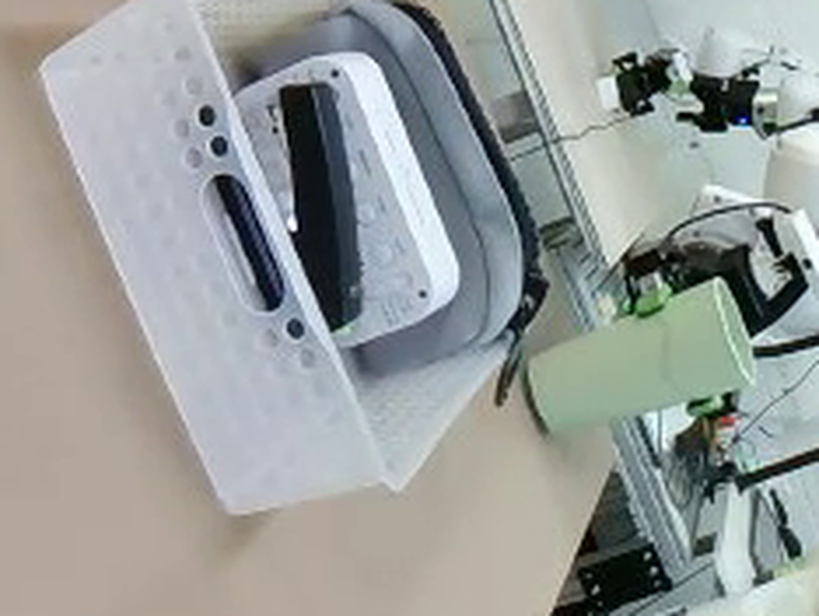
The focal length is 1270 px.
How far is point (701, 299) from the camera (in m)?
0.913
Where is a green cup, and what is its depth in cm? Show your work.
Position in the image: (677, 355)
Edges: (623, 321), (653, 410)
Size in pixels = sqrt((653 - 623)^2 + (410 - 321)^2) = 94 px
Physical size: about 7.1 cm
Depth = focal length * physical size / size in pixels = 1270 * 7.1 / 94 = 95.9 cm
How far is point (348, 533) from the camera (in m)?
0.587
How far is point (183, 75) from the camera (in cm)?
42.4
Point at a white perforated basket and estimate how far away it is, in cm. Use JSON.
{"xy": [288, 425], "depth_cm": 46.0}
